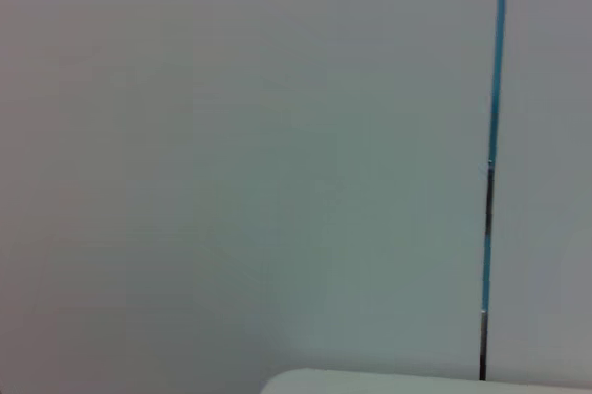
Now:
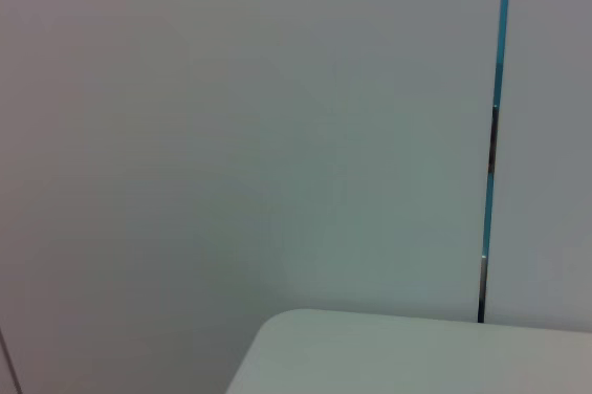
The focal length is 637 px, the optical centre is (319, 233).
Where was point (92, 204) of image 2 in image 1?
[89, 269]
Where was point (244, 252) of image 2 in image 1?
[243, 312]
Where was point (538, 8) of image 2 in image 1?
[526, 75]
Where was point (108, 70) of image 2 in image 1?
[103, 140]
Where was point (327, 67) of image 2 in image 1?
[321, 133]
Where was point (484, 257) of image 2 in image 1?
[484, 312]
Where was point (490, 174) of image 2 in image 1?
[486, 233]
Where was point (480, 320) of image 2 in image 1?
[482, 376]
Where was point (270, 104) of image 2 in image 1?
[266, 169]
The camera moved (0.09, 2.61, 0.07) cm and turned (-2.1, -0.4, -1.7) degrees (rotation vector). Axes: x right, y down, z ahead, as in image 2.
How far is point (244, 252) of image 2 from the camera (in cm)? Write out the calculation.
Match in image 1: (243, 312)
Lens distortion: small
Without the rotation = (243, 312) rotated by (2.1, 0.4, 1.7) degrees = (246, 286)
Shift in y = 286 - 252 = 34 px
Pixels from centre = 286 - 233 = 53 px
Depth = (focal length * move down - pixels from centre * move ahead) / shift = (637 * 2.61 - 53 * 0.07) / 34 = (1662.57 - 3.71) / 34 = 1658.86 / 34 = 48.8 cm
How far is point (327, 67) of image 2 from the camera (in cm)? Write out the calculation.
Match in image 1: (321, 133)
Lens distortion: small
Without the rotation = (321, 133) rotated by (2.1, 0.4, 1.7) degrees = (329, 109)
Shift in y = 109 - 67 = 42 px
Pixels from centre = 109 - 233 = -124 px
Depth = (focal length * move down - pixels from centre * move ahead) / shift = (637 * 2.61 - (-124) * 0.07) / 42 = (1662.57 - (-8.68)) / 42 = 1671.25 / 42 = 39.8 cm
